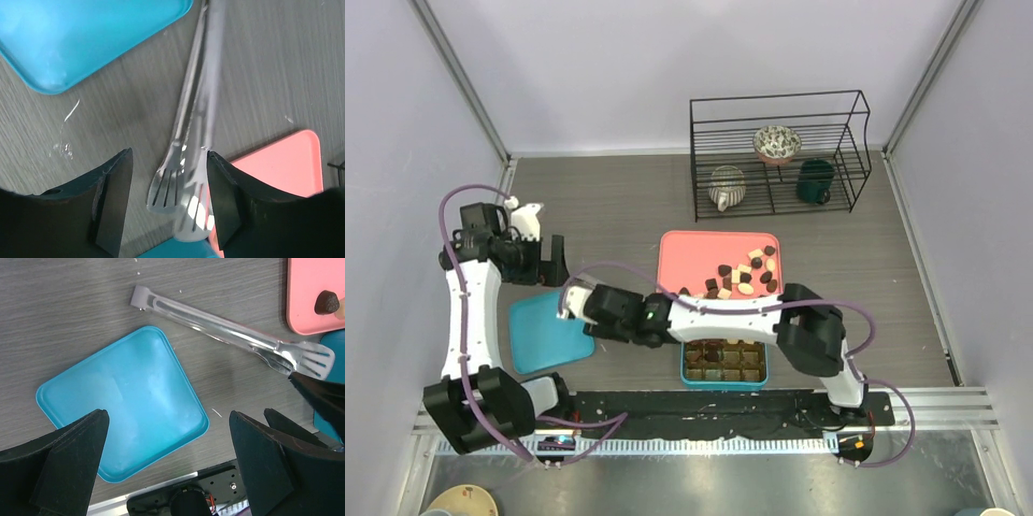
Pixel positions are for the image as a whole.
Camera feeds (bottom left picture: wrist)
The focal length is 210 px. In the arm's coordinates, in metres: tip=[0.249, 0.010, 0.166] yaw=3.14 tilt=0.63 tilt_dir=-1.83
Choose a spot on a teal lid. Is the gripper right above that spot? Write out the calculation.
Teal lid: at (124, 420)
Where the gripper would land: (148, 372)
Error right in the picture ≈ -0.037 m
Error up in the picture ≈ -0.070 m
Picture right, in the arm's axes = (cos(yaw), sin(yaw)) = (cos(3.14), sin(3.14)) = (-1.000, 0.002)
Picture up, in the arm's axes = (-sin(yaw), cos(yaw)) = (-0.002, -1.000)
Move = error right · picture right + error up · picture up = -0.037 · (-1.000, 0.002) + (-0.070) · (-0.002, -1.000) = (0.037, 0.070) m
Target = tip + move = (0.249, 0.010) + (0.037, 0.070) = (0.286, 0.080) m
Length of the move = √(0.037² + 0.070²) = 0.079 m
Lined up (within 0.02 m)? 0.079 ≥ 0.02, so no
